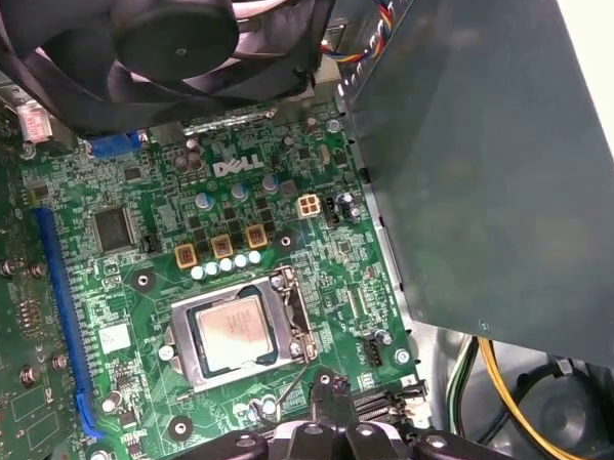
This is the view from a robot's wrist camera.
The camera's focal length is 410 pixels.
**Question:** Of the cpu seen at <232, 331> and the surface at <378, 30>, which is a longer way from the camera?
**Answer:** The cpu seen at <232, 331>.

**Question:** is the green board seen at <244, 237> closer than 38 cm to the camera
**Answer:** Yes.

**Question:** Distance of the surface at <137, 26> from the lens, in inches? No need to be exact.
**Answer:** Around 4 in.

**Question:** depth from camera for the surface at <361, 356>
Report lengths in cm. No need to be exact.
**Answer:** Around 22 cm.

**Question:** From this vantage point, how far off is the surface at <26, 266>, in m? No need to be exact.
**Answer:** Around 0.17 m.

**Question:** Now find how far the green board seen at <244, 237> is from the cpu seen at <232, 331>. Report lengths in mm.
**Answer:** Around 49 mm.

